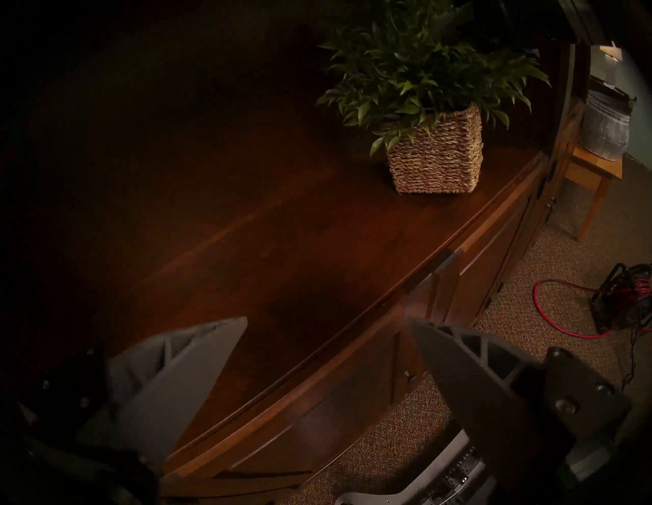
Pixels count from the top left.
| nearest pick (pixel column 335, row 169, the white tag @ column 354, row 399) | not in this picture |
